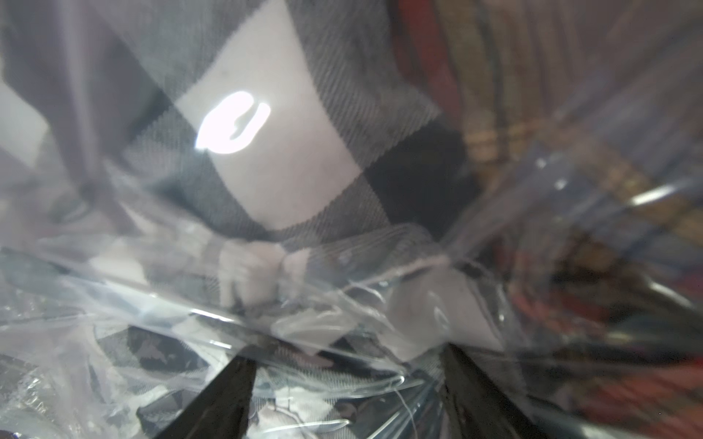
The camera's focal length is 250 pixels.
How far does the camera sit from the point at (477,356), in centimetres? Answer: 8.5 cm.
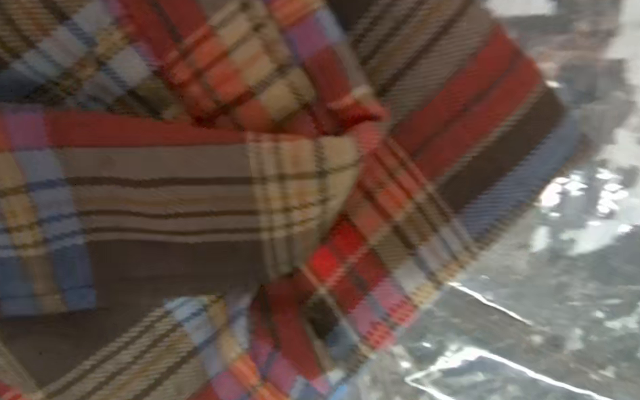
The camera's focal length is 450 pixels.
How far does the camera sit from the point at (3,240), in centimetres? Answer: 11.2 cm.
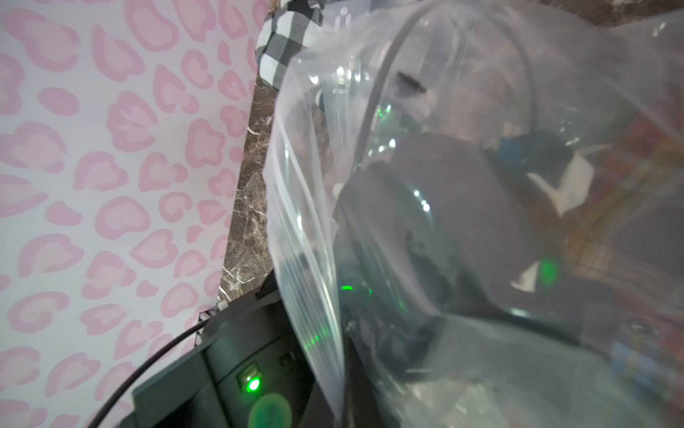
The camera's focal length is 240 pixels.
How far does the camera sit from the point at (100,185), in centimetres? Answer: 38.3 cm.
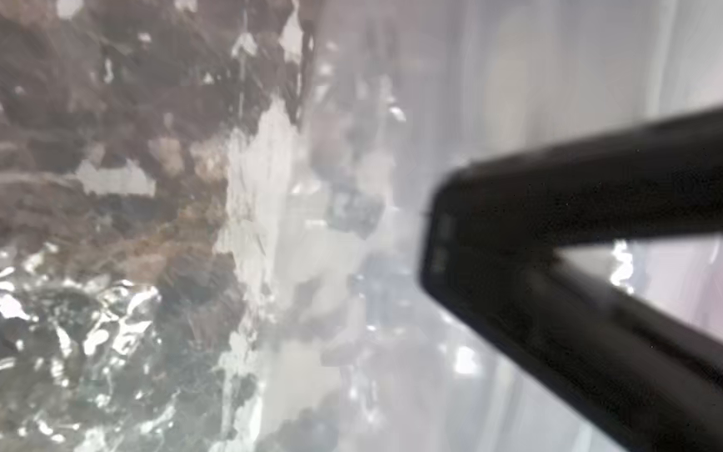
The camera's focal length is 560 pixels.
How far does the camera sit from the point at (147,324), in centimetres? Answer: 13.2 cm.
